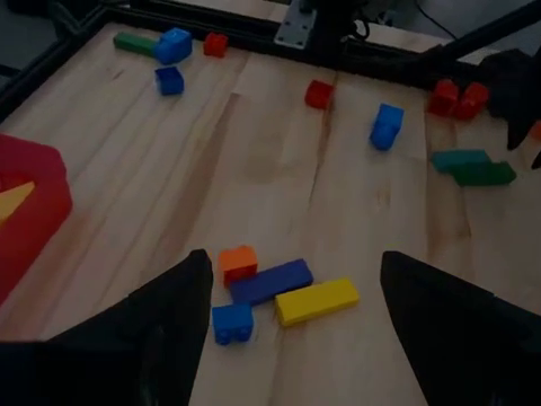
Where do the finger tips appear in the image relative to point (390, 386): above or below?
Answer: In the image, the finger tips are above point (390, 386).
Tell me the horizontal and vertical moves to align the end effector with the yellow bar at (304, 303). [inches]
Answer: Needs 0.8 inches right and 5.4 inches down to point at the yellow bar at (304, 303).
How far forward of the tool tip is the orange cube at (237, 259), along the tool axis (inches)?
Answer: The orange cube at (237, 259): 7.6 inches.
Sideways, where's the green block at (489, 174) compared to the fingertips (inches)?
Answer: 10.6 inches right to line up with the green block at (489, 174).
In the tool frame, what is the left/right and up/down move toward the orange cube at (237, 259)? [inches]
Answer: The in-plane displacement from the gripper axis to the orange cube at (237, 259) amounts to 1.5 inches left and 4.0 inches down.
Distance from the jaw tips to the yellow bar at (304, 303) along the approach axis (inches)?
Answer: 7.0 inches along the approach axis.
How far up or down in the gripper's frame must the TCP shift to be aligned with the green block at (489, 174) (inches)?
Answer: The up/down move of the end effector in its own frame that lines it up with the green block at (489, 174) is 2.5 inches down.
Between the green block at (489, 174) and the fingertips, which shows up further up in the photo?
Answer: In the photo, the green block at (489, 174) appears further up.
